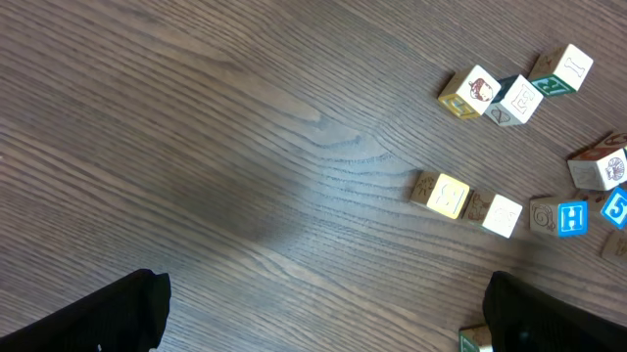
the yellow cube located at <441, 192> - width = 1.6 inches
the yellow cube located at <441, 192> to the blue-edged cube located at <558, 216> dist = 4.7 inches
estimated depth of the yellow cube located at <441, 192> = 10.3 inches
